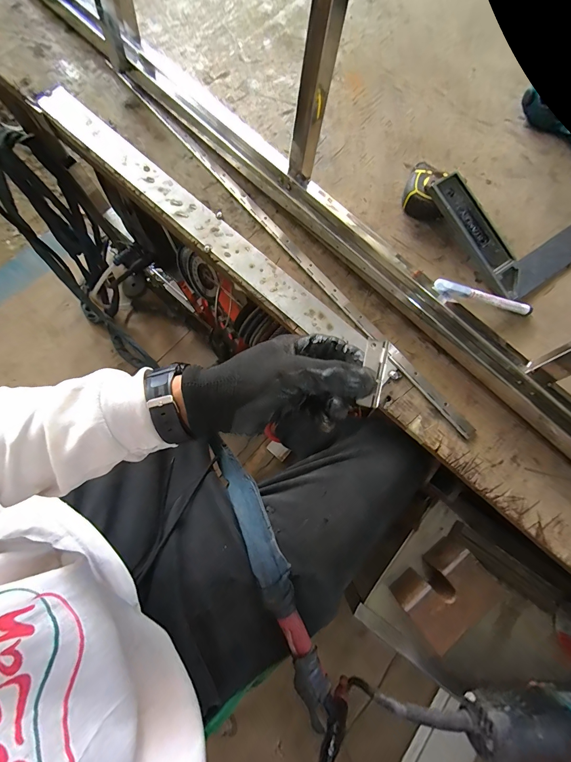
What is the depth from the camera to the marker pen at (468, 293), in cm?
40.4
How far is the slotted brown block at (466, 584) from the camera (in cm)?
40.8
